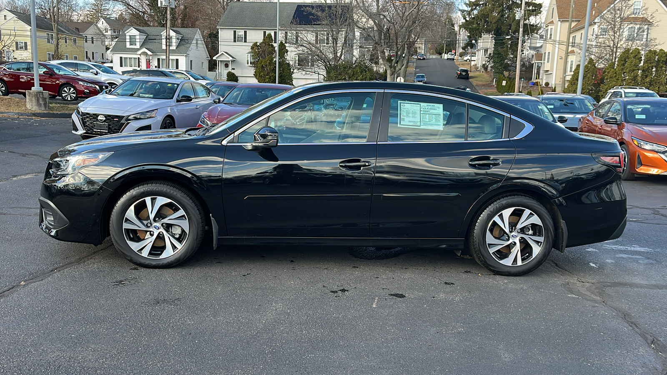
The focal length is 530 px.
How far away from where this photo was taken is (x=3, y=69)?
72.2ft

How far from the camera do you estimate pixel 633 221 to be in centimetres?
702

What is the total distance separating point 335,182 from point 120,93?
32.5 ft

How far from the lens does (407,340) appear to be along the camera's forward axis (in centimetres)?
352

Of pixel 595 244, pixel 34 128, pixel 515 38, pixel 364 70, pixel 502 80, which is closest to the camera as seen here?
pixel 595 244

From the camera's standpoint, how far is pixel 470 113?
478 centimetres

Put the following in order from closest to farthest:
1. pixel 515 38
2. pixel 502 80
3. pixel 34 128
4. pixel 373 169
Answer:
pixel 373 169, pixel 34 128, pixel 502 80, pixel 515 38

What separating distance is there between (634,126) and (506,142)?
22.6ft

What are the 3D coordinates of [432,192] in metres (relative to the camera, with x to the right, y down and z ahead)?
(0.86, 0.04, 4.61)

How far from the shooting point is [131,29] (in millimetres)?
68688

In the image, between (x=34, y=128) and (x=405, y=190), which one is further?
(x=34, y=128)

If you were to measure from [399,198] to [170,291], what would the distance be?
2.03 metres

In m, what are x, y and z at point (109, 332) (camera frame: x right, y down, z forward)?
(-1.47, 0.95, 3.49)

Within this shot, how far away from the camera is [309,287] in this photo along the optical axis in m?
4.39

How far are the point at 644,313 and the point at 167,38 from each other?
44.2 metres

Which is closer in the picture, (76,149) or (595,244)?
(76,149)

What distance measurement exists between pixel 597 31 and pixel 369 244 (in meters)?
54.8

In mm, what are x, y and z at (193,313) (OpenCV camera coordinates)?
(-1005, 903, 3828)

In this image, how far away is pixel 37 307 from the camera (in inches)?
150

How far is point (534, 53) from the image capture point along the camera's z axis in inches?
2896

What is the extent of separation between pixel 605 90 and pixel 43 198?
40556 mm

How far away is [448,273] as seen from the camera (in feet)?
15.9

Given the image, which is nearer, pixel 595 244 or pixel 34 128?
pixel 595 244
